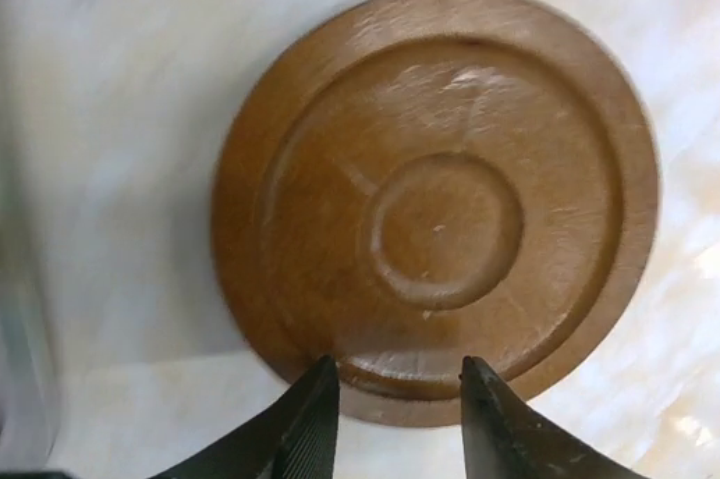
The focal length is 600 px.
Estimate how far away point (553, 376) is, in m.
0.18
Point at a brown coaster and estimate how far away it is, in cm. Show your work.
Pixel: (436, 184)
Endpoints: (219, 277), (649, 131)
Apparent size = sqrt((649 - 219)**2 + (277 - 131)**2) = 454 px
True size ~ 11.4 cm
Distance = focal length * true size / apparent size = 600 * 11.4 / 454 = 15.1 cm
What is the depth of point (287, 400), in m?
0.11
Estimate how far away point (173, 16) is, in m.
0.13
